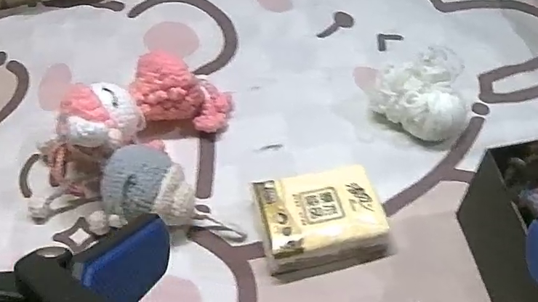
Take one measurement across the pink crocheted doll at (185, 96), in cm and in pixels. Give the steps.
Real size ≈ 7.2 cm
Edge pixels: (134, 79), (229, 112)
Size in the image = √((229 - 134)² + (112 - 79)²) = 101 px
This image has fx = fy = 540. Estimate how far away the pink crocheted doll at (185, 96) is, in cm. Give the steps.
Distance from the camera = focal length × real size / size in the image = 540 × 7.2 / 101 = 38.5 cm
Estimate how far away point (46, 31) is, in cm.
42.8
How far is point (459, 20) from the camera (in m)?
0.495
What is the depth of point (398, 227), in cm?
34.3
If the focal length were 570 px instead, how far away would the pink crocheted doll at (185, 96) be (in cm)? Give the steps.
Distance from the camera = focal length × real size / size in the image = 570 × 7.2 / 101 = 40.6 cm
